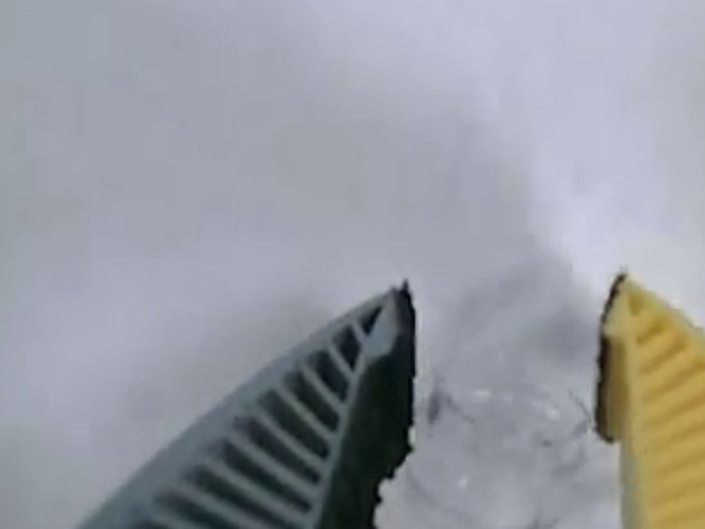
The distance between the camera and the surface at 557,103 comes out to 5.2 inches.
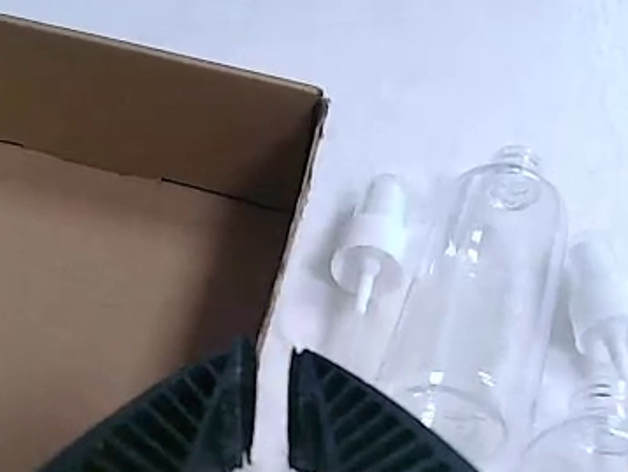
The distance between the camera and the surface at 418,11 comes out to 14.9 inches.
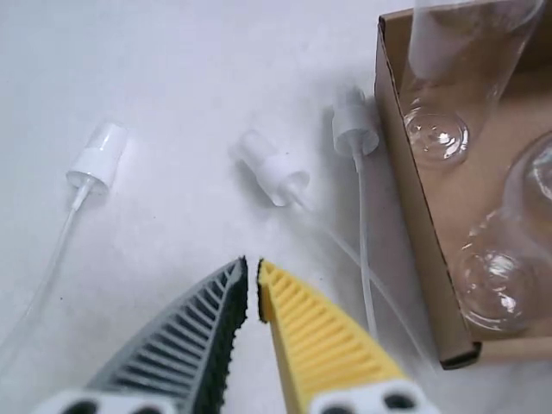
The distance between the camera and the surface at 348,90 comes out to 8.9 inches.
